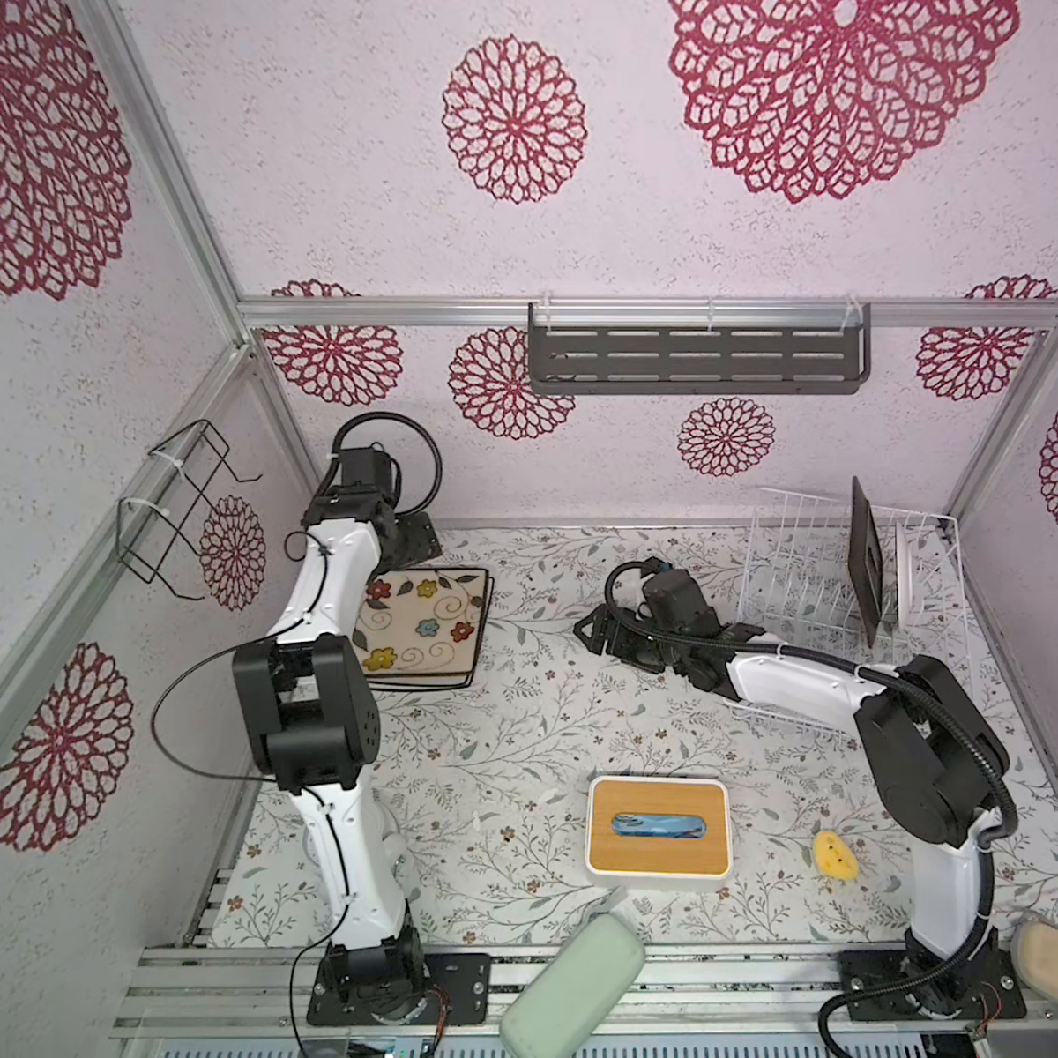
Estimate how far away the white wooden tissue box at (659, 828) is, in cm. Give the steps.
Edge pixels: (659, 776), (659, 881)
Real span ≈ 12.5 cm
Span in pixels = 881 - 776 = 105 px
Focal length ≈ 660 px
Distance from the camera = focal length * real span / span in pixels = 660 * 12.5 / 105 = 78.6 cm
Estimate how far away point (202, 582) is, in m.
0.90
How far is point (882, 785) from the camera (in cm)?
55.0
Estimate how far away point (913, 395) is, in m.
1.08
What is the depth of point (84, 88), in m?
0.69
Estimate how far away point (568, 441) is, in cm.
114.3
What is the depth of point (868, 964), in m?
0.77
